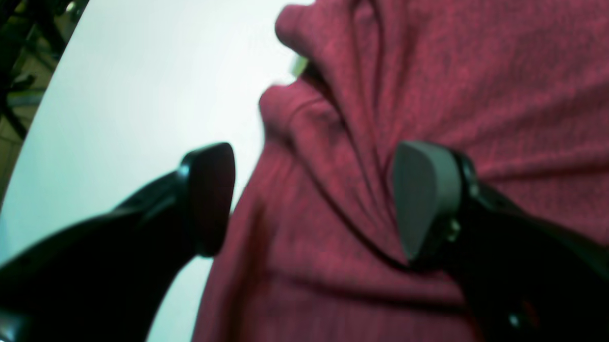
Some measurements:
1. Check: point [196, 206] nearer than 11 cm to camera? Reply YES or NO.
YES
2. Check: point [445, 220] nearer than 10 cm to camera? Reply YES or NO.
YES
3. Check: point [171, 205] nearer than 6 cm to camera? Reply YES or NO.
NO
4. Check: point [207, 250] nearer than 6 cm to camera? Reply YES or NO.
NO
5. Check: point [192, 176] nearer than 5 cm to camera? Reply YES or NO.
NO
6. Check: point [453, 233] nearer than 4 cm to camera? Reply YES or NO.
NO
